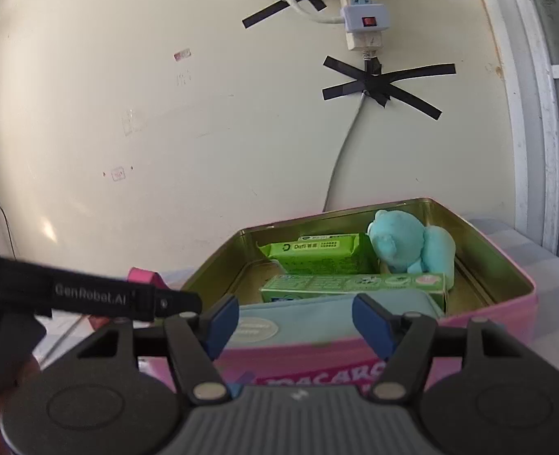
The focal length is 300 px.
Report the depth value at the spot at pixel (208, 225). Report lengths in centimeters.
about 53.0 centimeters

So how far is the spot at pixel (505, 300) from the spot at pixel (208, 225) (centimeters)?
about 46.2 centimeters

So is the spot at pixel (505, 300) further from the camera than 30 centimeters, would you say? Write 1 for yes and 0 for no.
0

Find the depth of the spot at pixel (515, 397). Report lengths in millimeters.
about 41 millimeters

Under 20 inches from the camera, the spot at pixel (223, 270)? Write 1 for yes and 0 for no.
1

